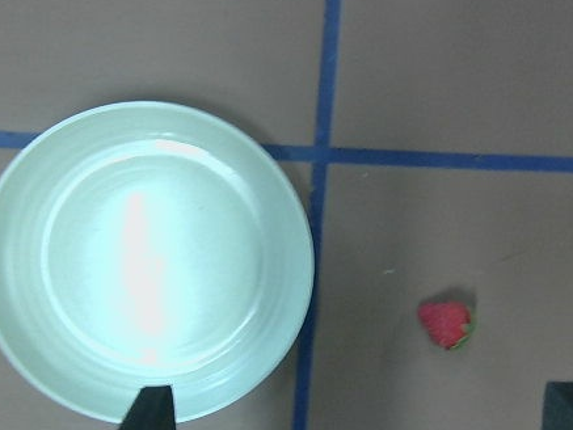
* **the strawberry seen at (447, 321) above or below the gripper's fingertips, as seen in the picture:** above
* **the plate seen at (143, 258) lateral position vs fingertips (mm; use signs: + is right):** -123
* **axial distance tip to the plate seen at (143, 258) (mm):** 224
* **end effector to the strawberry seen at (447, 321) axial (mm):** 228
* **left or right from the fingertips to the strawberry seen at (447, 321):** right
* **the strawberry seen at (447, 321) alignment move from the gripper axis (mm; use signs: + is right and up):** [69, -54]
